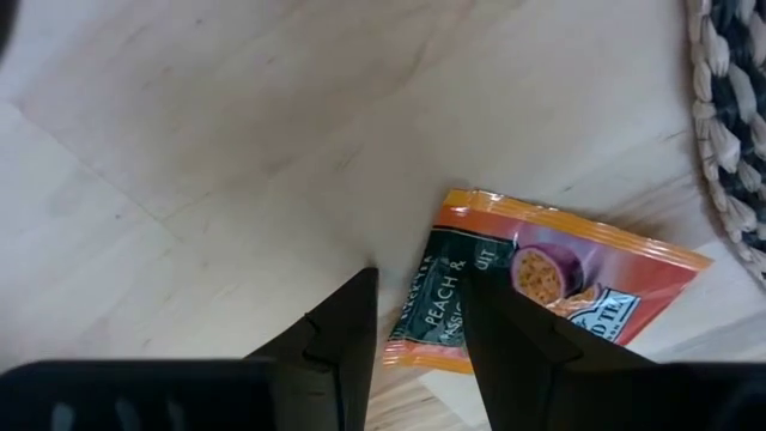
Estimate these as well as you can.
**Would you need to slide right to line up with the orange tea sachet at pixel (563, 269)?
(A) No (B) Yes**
B

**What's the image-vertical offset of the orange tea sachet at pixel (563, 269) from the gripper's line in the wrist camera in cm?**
up: 0.5 cm

